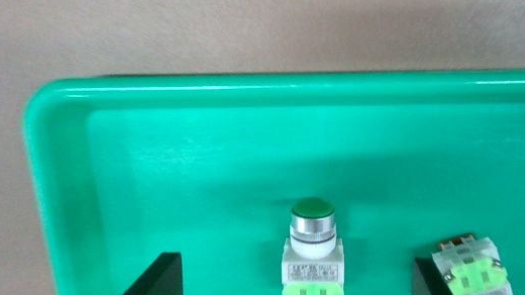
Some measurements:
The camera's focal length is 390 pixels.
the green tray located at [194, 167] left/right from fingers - 6.9cm left
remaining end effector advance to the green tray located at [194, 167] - 8.2cm
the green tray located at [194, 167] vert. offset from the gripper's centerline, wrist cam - 3.3cm up
